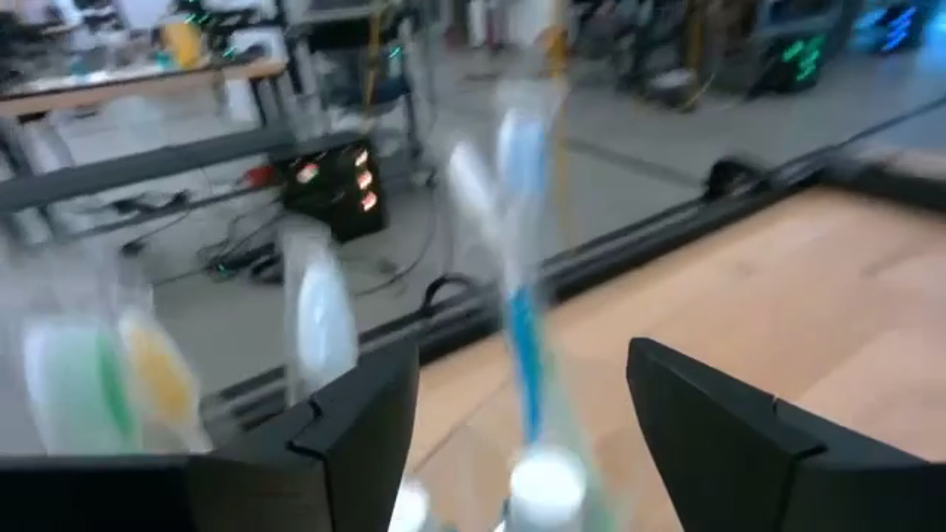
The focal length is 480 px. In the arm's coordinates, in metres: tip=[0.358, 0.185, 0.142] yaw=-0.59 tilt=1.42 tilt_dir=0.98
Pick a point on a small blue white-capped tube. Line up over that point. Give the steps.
Small blue white-capped tube: at (547, 481)
Where the gripper would land: (520, 497)
Gap right in the image ≈ 0.008 m
Gap up in the image ≈ 0.006 m
Image right, in the arm's axes = (cos(yaw), sin(yaw)) = (cos(-0.59), sin(-0.59)) = (0.831, -0.556)
Image up, in the arm's axes = (-sin(yaw), cos(yaw)) = (0.556, 0.831)
Move = gap right × image right + gap up × image up = 0.008 × (0.831, -0.556) + 0.006 × (0.556, 0.831) = (0.010, 0.001) m
New position = tip + move = (0.358, 0.185) + (0.010, 0.001) = (0.368, 0.186) m
Length of the move = √(0.010² + 0.001²) = 0.010 m
Already lined up (within 0.02 m)? 0.010 < 0.02, so yes
